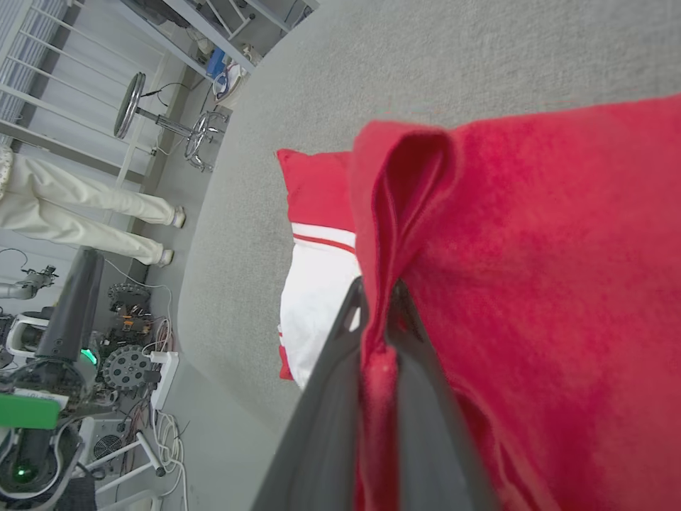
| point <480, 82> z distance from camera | 0.19 m. |
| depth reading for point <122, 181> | 2.47 m. |
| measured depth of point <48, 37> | 2.26 m. |
